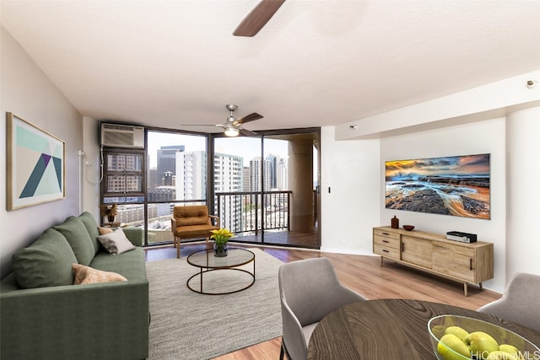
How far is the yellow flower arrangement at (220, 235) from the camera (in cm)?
336.4
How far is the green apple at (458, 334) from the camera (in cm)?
91.7
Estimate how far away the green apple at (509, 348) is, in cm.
80.1
